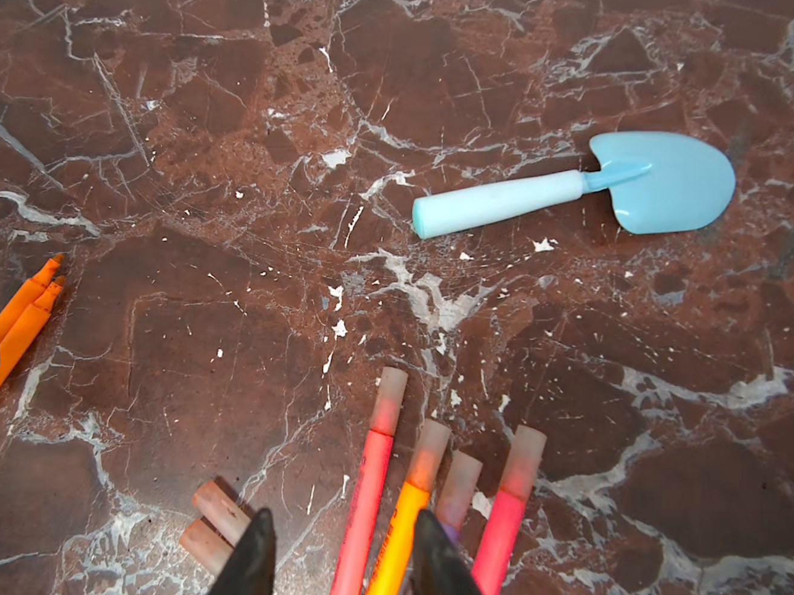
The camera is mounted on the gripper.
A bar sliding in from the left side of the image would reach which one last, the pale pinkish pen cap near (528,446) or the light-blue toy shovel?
the light-blue toy shovel
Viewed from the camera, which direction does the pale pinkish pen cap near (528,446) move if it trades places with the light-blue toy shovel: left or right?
right
